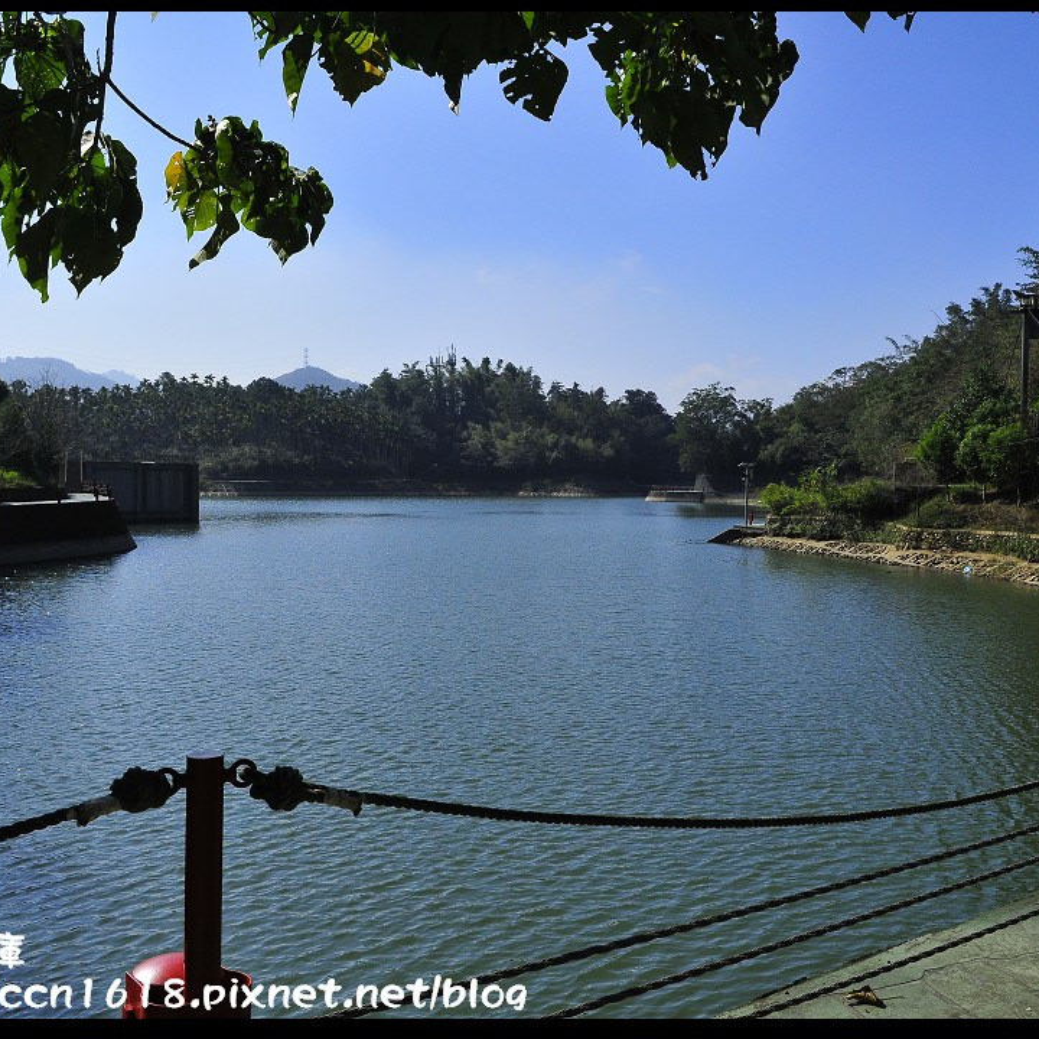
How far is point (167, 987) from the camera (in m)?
2.75
